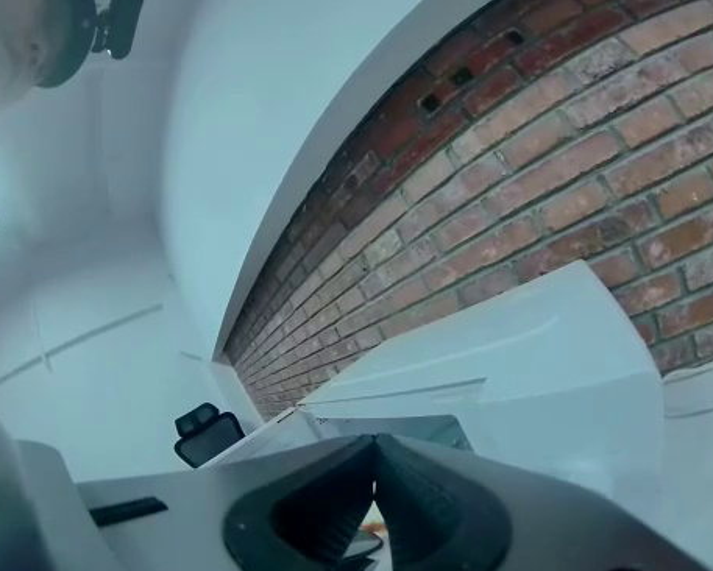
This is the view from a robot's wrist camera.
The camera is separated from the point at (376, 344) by 63.4 cm.
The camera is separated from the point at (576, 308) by 14.5 cm.
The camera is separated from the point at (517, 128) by 30.3 cm.
